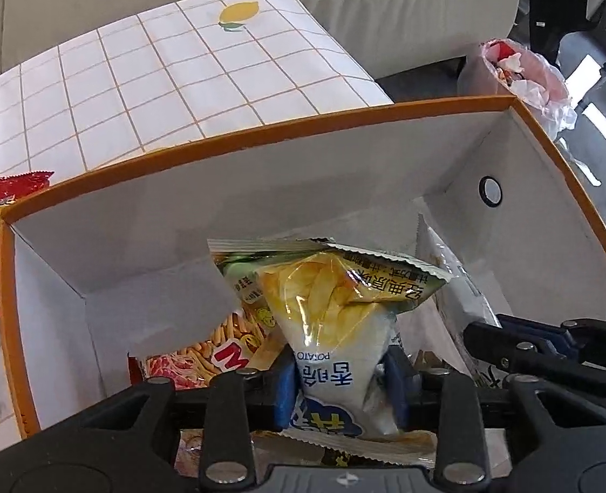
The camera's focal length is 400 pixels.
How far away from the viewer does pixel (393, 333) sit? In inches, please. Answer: It's about 5.3 inches away.
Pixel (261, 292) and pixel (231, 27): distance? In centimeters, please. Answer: ~35.0 centimeters
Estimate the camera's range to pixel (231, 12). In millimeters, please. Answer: Its depth is about 395 millimeters.
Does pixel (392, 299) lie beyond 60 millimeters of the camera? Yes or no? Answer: yes
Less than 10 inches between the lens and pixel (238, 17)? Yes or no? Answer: no
